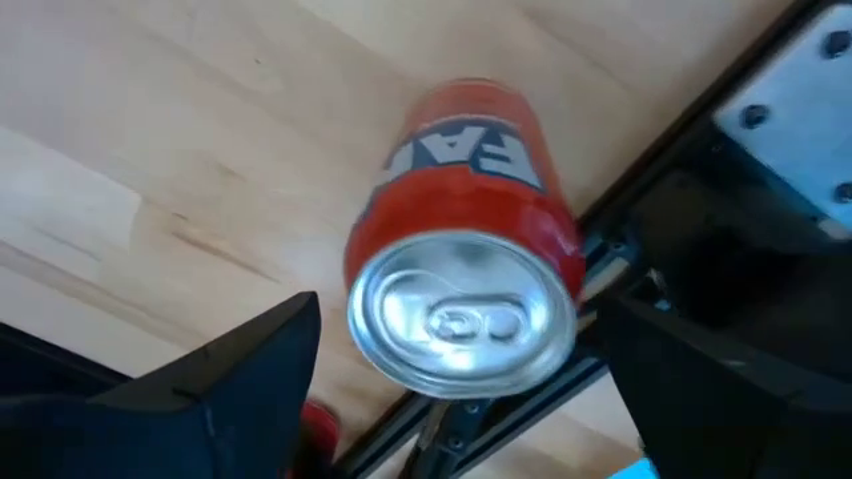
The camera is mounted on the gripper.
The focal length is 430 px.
Input: how much distance between gripper fingers and the can at (466, 268)
Output: 18 mm
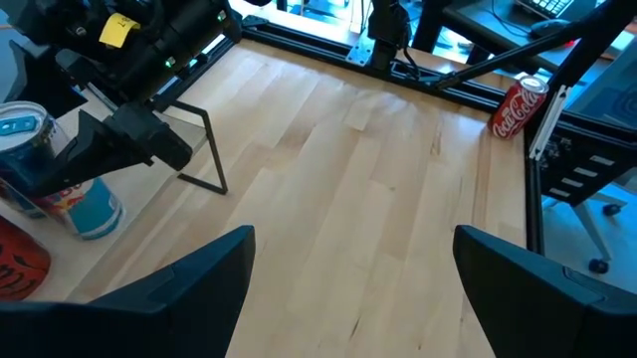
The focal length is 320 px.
Input: how much distance between gripper fingers and the blue-and-silver can at (85, 208)
Output: 283 mm
